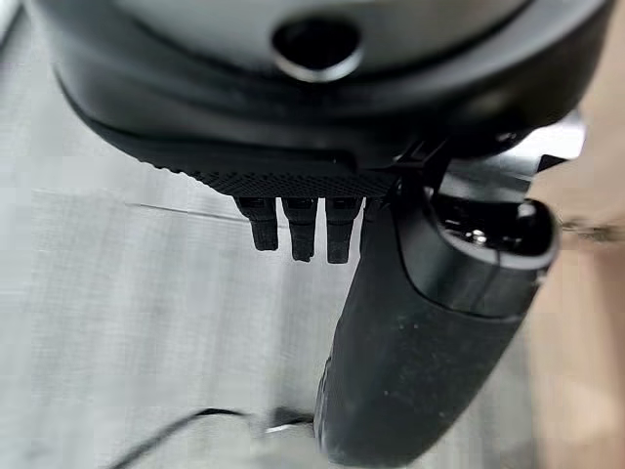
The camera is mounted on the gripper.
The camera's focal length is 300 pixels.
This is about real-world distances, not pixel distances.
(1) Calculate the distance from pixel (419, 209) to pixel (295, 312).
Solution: 540 mm
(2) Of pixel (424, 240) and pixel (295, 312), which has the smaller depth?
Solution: Pixel (424, 240)
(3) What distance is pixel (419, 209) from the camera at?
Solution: 57 mm
